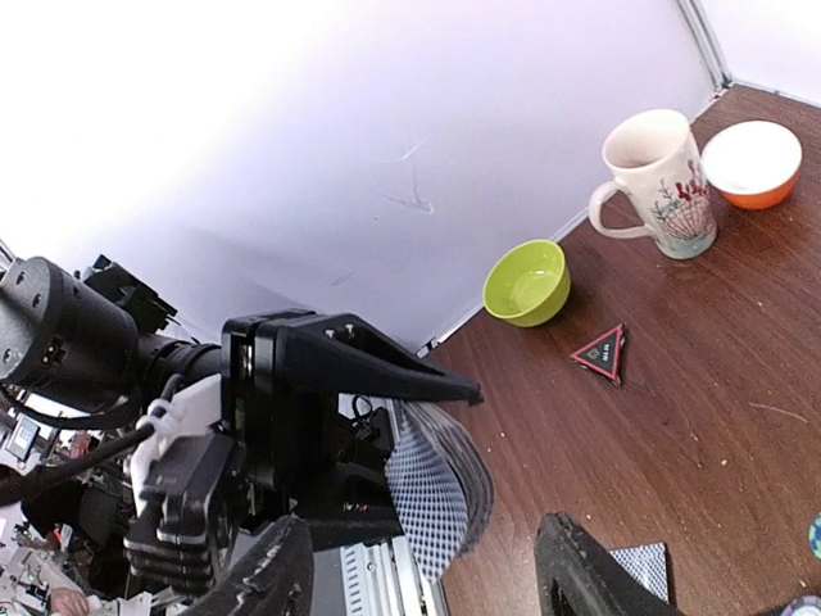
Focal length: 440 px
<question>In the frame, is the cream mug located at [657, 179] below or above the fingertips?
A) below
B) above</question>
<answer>B)</answer>
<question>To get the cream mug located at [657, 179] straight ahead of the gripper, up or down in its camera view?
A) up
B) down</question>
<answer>A)</answer>
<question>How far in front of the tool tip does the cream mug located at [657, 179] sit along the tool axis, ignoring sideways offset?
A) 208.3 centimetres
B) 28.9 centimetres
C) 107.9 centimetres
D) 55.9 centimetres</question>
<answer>B)</answer>
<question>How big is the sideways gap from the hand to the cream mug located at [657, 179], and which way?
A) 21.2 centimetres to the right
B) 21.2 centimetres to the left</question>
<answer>A)</answer>
